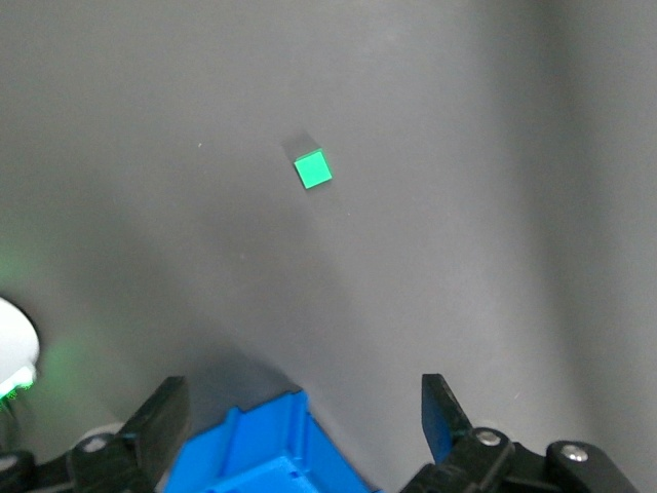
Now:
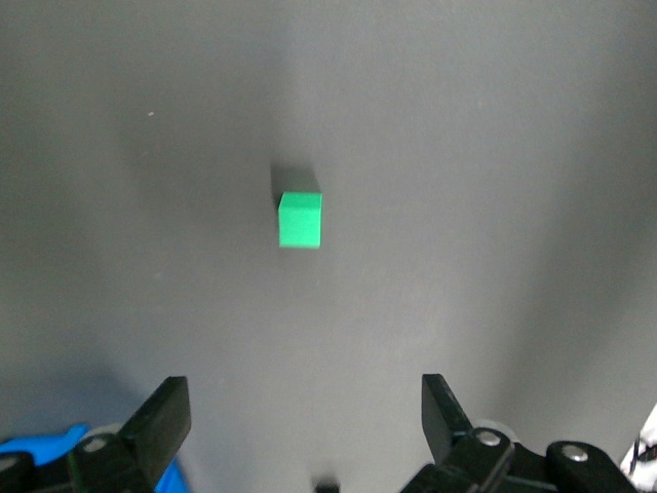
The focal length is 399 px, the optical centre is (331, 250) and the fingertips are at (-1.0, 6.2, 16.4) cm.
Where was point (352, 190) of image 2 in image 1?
[339, 136]
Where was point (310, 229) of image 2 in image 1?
[320, 168]
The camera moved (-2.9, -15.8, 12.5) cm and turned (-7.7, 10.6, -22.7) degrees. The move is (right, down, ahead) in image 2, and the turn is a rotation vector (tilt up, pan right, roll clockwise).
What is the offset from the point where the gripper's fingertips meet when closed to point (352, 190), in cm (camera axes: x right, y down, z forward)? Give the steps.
In image 1: (339, 136)
Lens distortion: small
Corrected for the turn = (339, 136) rotated by (7.7, -10.6, 22.7) degrees = (322, 74)
Parallax in y = 74 − 190 = -116 px
Pixels from centre = 74 − 250 = -176 px
Depth = (focal length × move down − pixels from centre × move ahead) / parallax = (399 × (-15.8) − (-176) × 12.5) / (-116) = (-6304.2 − (-2200)) / (-116) = -4104.2 / (-116) = 35.4 cm
Right of the camera = (x − centre x) × depth / focal length = (352 − 331) × 35.4 / 399 = 1.9 cm
Down from the camera = (y − centre y) × depth / focal length = (190 − 250) × 35.4 / 399 = -5.3 cm
Offset = (right, down, depth) − fingertips = (1.9, -5.3, 35.4) − (-1.0, 6.2, 16.4) = (2.9, -11.5, 19.0) cm
Between the fingers? no
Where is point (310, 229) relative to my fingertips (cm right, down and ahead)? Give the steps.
In image 1: (320, 168)
Lens distortion: small
Corrected for the turn = (320, 168) rotated by (7.7, -10.6, 22.7) degrees = (291, 97)
Parallax in y = 97 − 229 = -132 px
Pixels from centre = 97 − 250 = -153 px
Depth = (focal length × move down − pixels from centre × move ahead) / parallax = (399 × (-15.8) − (-153) × 12.5) / (-132) = (-6304.2 − (-1912.5)) / (-132) = -4391.7 / (-132) = 33.3 cm
Right of the camera = (x − centre x) × depth / focal length = (310 − 331) × 33.3 / 399 = -1.8 cm
Down from the camera = (y − centre y) × depth / focal length = (229 − 250) × 33.3 / 399 = -1.8 cm
Offset = (right, down, depth) − fingertips = (-1.8, -1.8, 33.3) − (-1.0, 6.2, 16.4) = (-0.8, -8.0, 16.9) cm
Between the fingers? no
